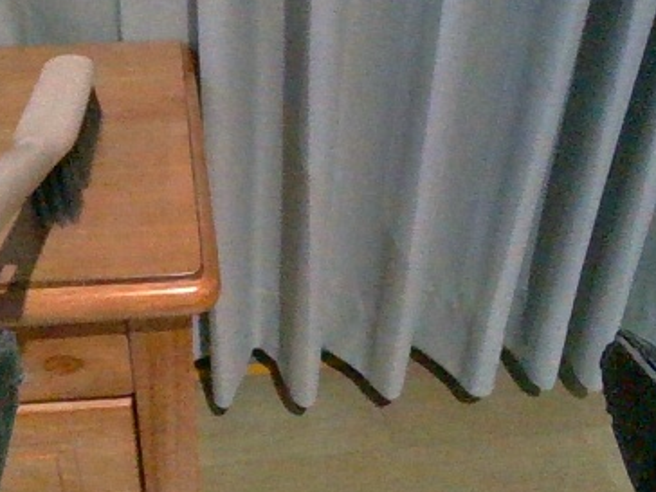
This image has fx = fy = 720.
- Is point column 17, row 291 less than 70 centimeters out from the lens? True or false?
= True
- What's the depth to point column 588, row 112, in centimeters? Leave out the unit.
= 86.5
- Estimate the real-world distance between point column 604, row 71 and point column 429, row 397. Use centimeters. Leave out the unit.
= 55.4
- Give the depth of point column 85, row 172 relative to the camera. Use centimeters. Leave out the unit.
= 48.2
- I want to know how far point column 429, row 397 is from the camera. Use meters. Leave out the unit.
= 1.142
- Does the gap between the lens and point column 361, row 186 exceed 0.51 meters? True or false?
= True
